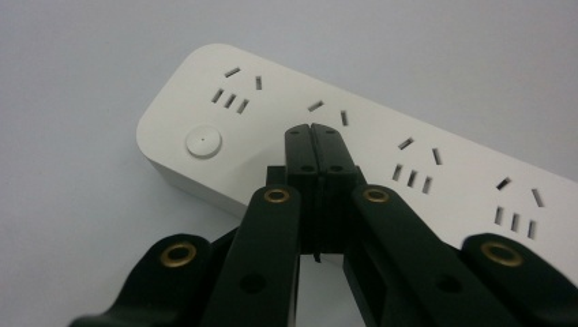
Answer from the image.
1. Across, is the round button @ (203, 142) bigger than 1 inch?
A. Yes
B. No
B.
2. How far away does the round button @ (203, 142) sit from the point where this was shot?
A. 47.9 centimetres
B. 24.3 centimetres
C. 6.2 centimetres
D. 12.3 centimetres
D.
